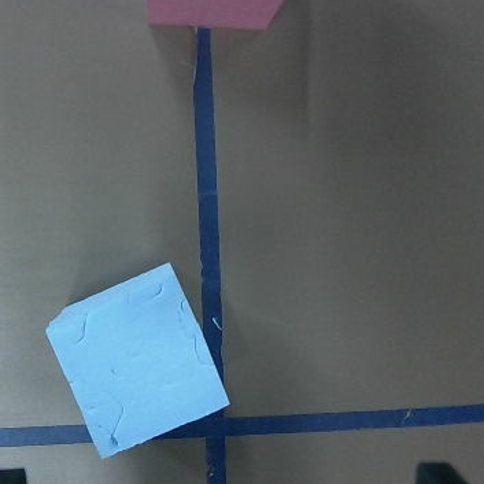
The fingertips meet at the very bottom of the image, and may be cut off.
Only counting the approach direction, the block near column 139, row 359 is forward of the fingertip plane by 4.2 inches.
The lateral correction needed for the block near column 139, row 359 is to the left.
